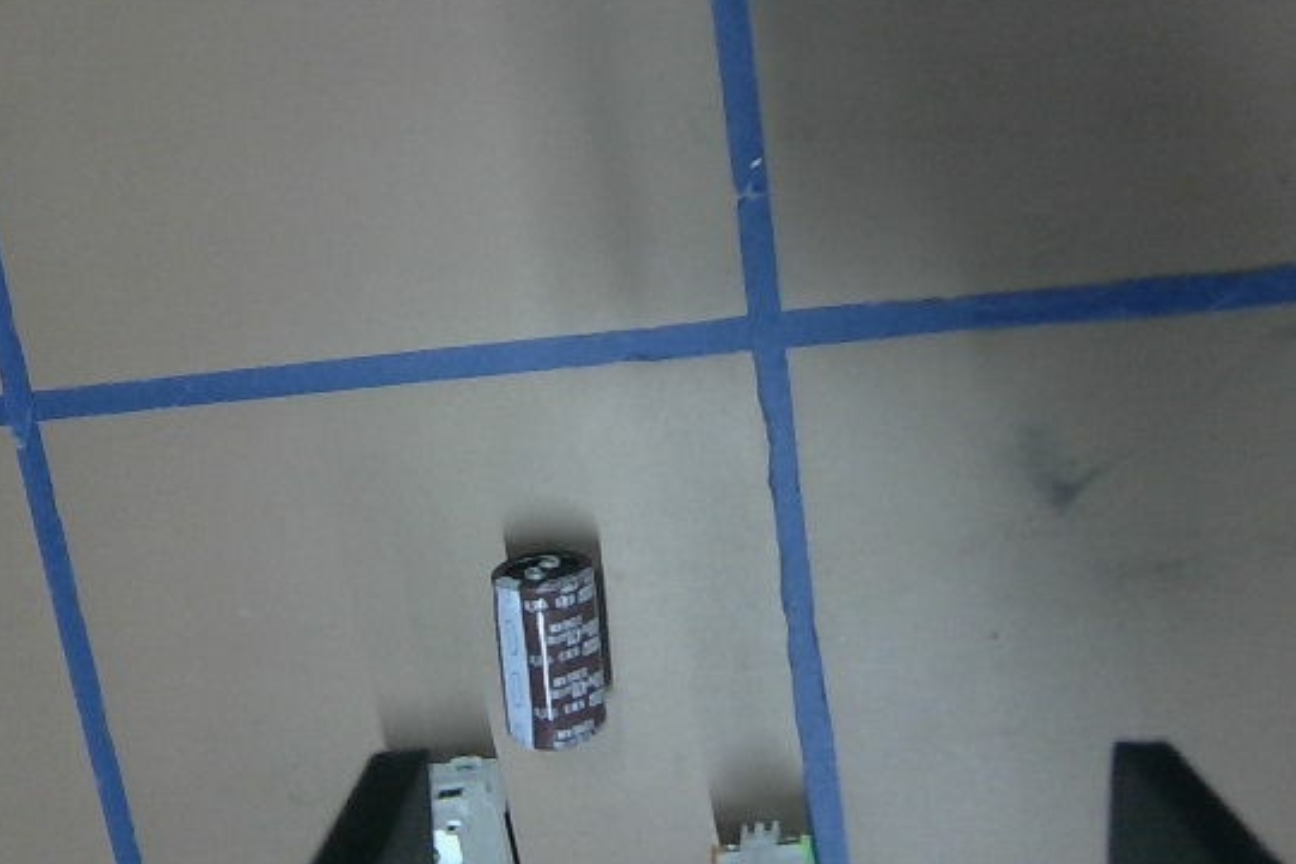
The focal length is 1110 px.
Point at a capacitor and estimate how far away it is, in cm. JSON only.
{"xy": [552, 647], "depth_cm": 31.5}
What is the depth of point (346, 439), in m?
0.34
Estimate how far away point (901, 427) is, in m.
0.32
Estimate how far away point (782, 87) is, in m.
0.31
